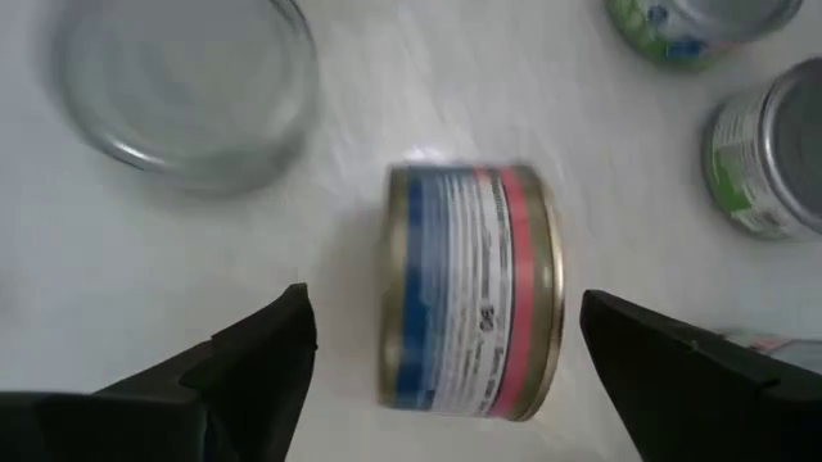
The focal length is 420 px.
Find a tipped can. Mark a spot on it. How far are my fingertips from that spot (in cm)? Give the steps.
Where the fingertips would meet: at (457, 304), depth ~ 10.9 cm
Tipped can: at (473, 289), depth ~ 11.1 cm
Forward = object depth - fingertip depth = 11.1 - 10.9 = 0.2 cm
Right of the fingertips ~ 0.4 cm
Down from the fingertips ~ -0.4 cm
Total distance = sqrt(forward**2 + right**2 + down**2) = sqrt(0.2**2 + 0.4**2 + (-0.4)**2) = 0.6 cm
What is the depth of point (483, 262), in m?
0.112
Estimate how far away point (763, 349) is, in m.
0.180
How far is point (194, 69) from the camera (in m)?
0.147
